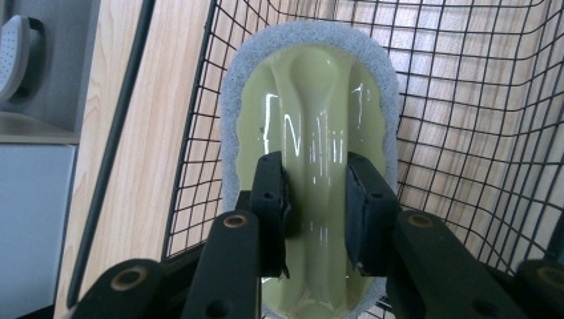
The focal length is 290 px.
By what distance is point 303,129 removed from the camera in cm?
8.9

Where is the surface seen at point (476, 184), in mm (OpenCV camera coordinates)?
(107, 13, 158)

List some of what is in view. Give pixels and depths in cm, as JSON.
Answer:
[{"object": "basket", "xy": [467, 100], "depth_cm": 15.8}]

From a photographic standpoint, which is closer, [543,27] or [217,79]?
[543,27]

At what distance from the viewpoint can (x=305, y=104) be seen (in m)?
0.090

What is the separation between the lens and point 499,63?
0.151m

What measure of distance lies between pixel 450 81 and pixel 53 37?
180.4 centimetres

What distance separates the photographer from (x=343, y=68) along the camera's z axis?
0.299ft

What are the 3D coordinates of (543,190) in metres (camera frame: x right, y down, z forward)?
(0.133, 0.016, 0.146)

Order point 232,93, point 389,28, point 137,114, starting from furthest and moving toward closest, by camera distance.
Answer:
point 137,114, point 389,28, point 232,93

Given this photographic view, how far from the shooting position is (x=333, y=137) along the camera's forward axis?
3.47 inches

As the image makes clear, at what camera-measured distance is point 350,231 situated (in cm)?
8.5

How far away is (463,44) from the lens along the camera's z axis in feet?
0.515

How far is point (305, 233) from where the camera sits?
8.9 cm

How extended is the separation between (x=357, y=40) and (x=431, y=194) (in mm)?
108

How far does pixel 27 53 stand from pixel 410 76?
1.879m

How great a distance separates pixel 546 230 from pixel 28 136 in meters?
1.486

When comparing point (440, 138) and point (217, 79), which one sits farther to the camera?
point (217, 79)
